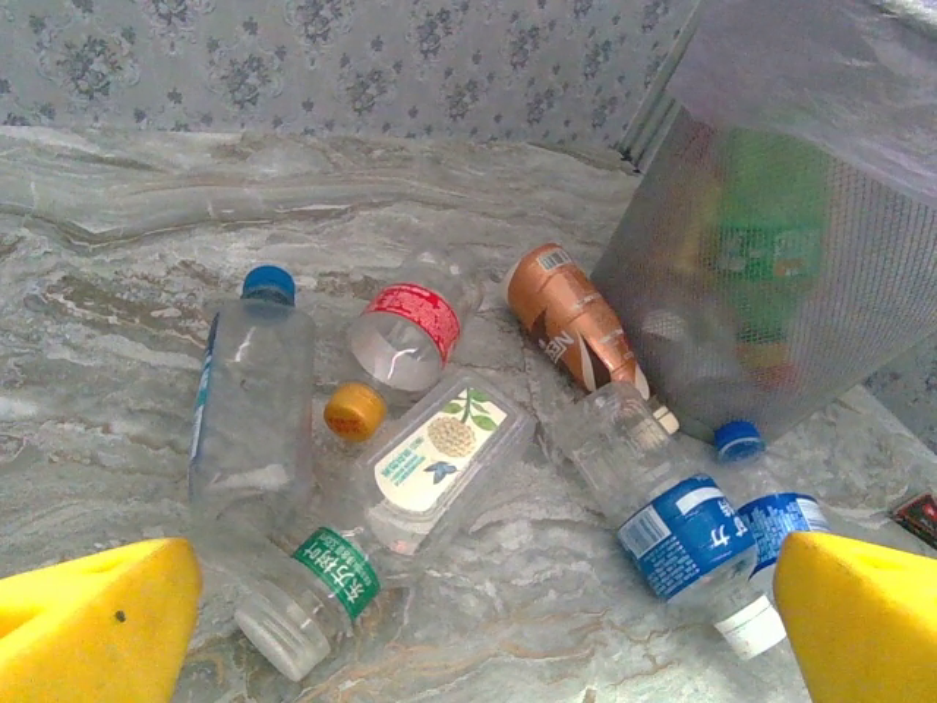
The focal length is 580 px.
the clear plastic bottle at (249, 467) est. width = 0.051 metres
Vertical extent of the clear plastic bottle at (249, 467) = 0.055 metres
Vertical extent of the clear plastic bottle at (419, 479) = 0.066 metres
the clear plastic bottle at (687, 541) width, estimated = 0.062 metres
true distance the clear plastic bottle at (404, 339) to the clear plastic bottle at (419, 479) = 0.089 metres
